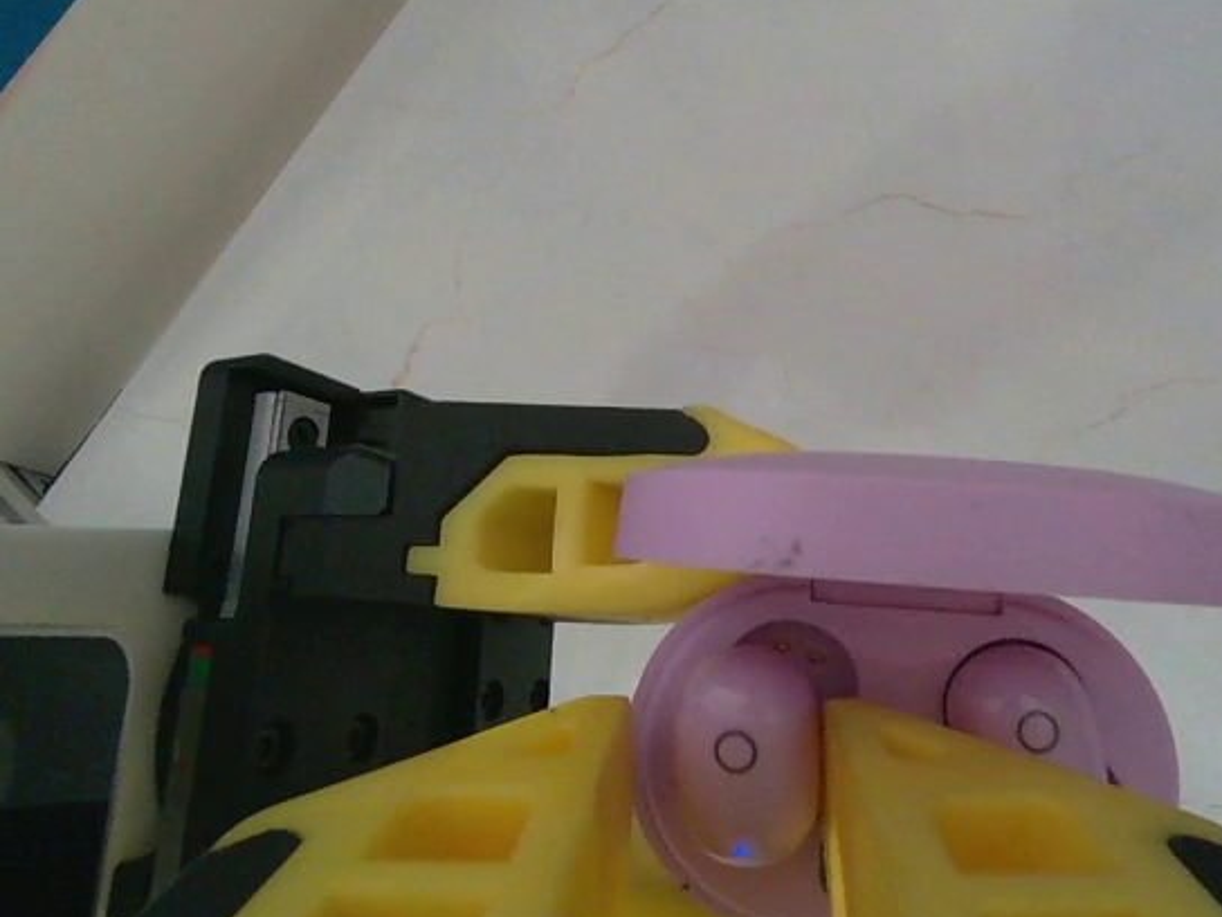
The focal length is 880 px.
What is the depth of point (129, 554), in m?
0.113
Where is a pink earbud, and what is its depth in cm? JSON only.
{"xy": [746, 718], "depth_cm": 8.4}
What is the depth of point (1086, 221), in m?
0.413
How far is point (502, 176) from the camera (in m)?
0.540
